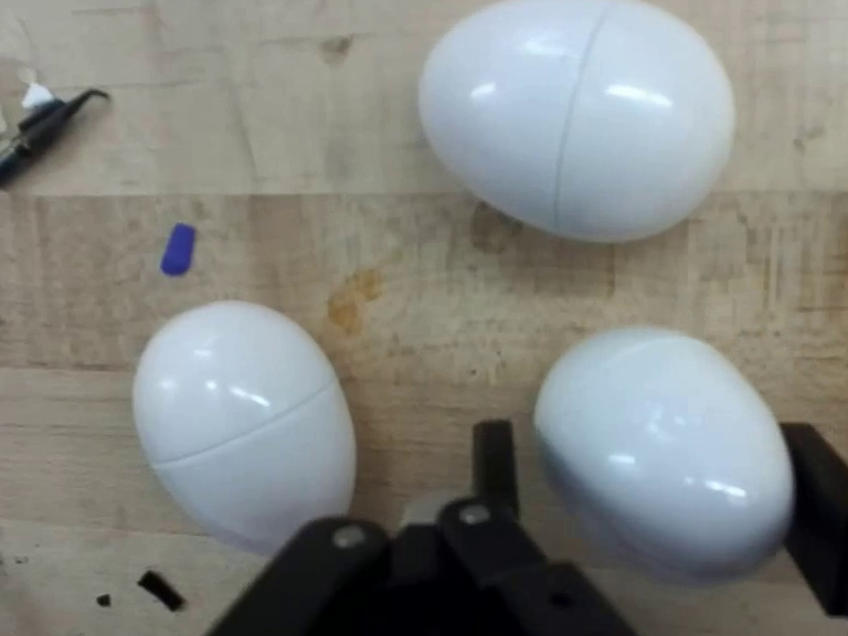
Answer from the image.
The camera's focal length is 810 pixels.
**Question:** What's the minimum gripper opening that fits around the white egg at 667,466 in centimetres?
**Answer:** 4.2 cm.

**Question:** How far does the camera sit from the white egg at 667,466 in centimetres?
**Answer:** 14.4 cm.

